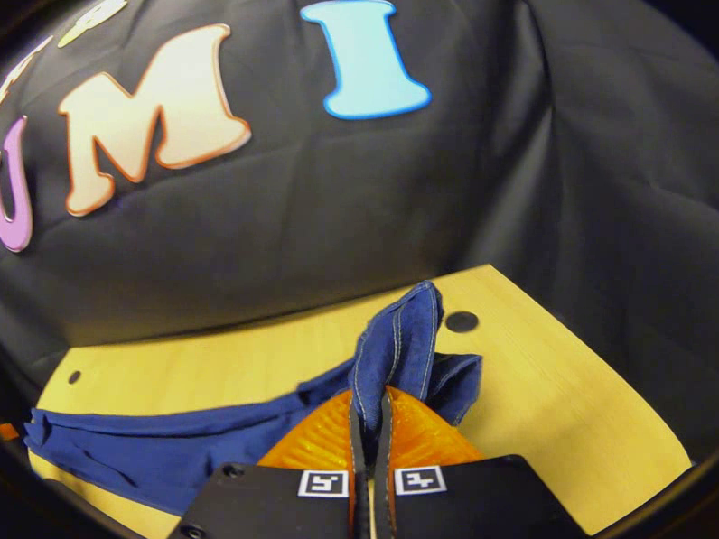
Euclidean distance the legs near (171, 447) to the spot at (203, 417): 0.071 m
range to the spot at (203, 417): 0.296 m
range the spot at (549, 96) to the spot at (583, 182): 0.263 m
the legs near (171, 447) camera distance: 0.244 m
